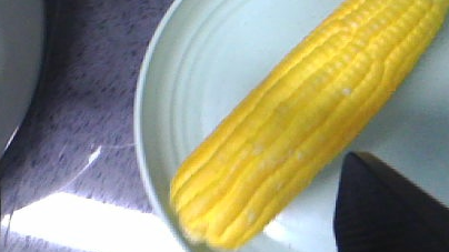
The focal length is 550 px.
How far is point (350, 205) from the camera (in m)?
0.114
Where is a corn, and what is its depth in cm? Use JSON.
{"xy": [315, 101], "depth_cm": 23.9}
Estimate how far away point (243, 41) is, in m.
0.296
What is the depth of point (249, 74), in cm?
29.4
